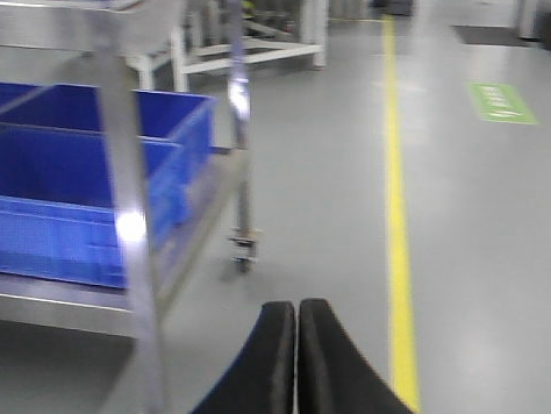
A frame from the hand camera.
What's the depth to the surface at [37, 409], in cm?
Approx. 130.6 centimeters
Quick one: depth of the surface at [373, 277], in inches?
Approx. 69.5 inches
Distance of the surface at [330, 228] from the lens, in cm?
Approx. 203.3 centimeters
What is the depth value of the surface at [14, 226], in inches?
Approx. 41.7 inches
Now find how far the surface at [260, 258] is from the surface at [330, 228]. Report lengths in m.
Approx. 0.310 meters
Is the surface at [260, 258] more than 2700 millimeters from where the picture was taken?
No
